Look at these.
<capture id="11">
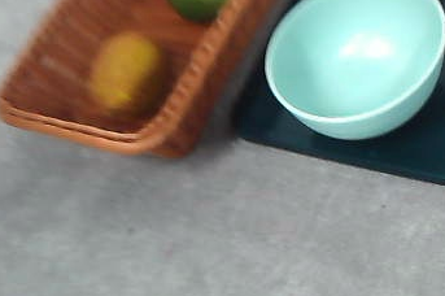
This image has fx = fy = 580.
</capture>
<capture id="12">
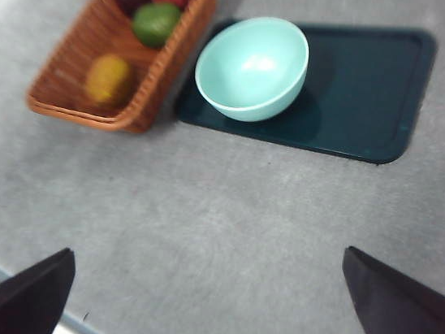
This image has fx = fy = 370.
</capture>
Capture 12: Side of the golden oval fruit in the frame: left.
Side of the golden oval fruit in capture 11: left.
